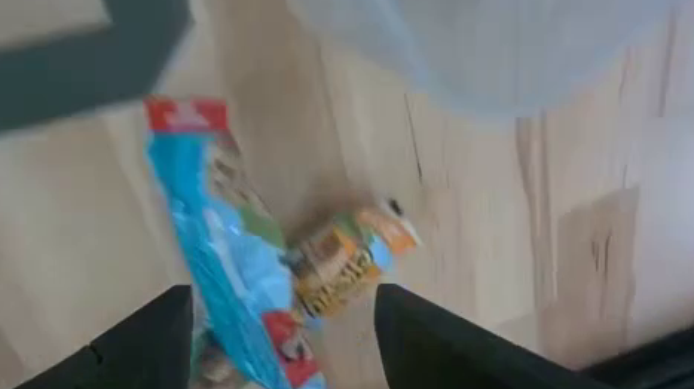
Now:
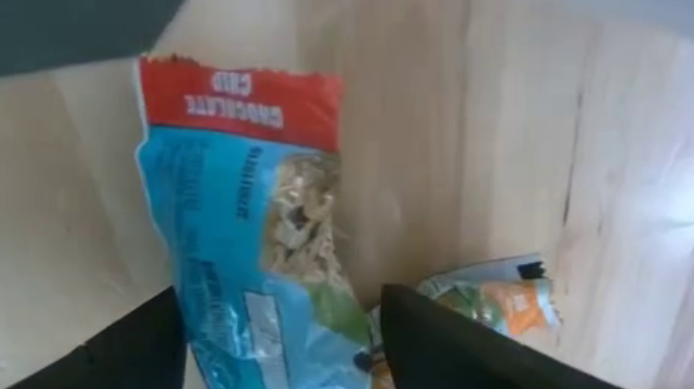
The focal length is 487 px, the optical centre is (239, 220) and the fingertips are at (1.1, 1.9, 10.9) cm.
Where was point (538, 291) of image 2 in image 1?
[404, 222]
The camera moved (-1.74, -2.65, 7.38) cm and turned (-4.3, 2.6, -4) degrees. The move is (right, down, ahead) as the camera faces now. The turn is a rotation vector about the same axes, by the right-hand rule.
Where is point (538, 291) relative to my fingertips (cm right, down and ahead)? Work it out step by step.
Match in image 1: (404, 222)
Lens distortion: small
Corrected for the turn = (404, 222) rotated by (4.3, -2.6, 4) degrees = (381, 196)
Shift in x = 381 − 538 = -157 px
Pixels from centre = 381 − 239 = 142 px
Depth = (focal length × move right − pixels from centre × move ahead) / shift = (487 × (-1.74) − 142 × 7.38) / (-157) = (-847.38 − 1047.96) / (-157) = -1895.34 / (-157) = 12.1 cm
Right of the camera = (x − centre x) × depth / focal length = (538 − 239) × 12.1 / 487 = 7.4 cm
Down from the camera = (y − centre y) × depth / focal length = (291 − 220) × 12.1 / 487 = 1.8 cm
From the fingertips = (right, down, depth) − fingertips = (7.4, 1.8, 12.1) − (1.1, 1.9, 10.9) = (6.3, -0.1, 1.2) cm
Between the fingers? no
